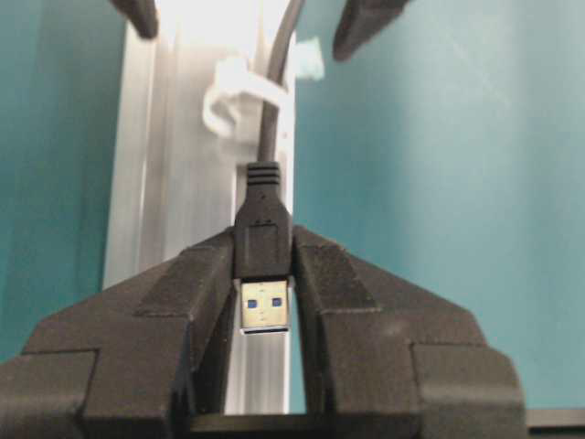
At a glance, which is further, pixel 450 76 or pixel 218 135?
pixel 450 76

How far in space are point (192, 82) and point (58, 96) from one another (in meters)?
0.058

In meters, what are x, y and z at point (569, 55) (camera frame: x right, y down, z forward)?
(0.117, -0.064, 0.226)

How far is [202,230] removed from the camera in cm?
19.3

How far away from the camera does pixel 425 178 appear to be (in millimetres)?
216

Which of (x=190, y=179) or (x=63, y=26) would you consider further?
(x=63, y=26)

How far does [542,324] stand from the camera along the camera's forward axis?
0.669 ft

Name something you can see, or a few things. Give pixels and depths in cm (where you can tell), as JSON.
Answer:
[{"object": "silver rail", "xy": [182, 201], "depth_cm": 19.5}, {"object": "USB cable", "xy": [261, 232]}, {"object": "whitish ring", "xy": [228, 92]}]

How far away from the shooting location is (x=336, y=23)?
0.757ft

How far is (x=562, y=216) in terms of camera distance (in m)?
0.212

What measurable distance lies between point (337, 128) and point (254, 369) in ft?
0.310

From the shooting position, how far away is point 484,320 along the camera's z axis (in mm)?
205

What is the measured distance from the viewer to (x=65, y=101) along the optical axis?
22.5 cm

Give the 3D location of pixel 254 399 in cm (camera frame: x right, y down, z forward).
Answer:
(-0.6, 5.7, 18.2)

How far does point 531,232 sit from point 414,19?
9.5cm

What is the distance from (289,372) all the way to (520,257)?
9.4 centimetres

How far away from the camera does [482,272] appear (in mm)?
208
